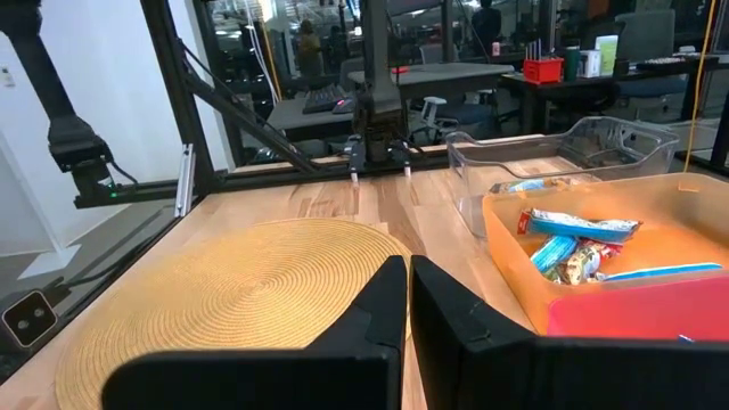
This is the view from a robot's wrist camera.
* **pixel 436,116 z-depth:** 3266mm
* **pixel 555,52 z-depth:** 2222mm
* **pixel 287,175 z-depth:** 775mm
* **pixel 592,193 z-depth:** 430mm
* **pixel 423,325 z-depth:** 81mm
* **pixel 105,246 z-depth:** 587mm
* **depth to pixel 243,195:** 746mm
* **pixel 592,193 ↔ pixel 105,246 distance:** 709mm
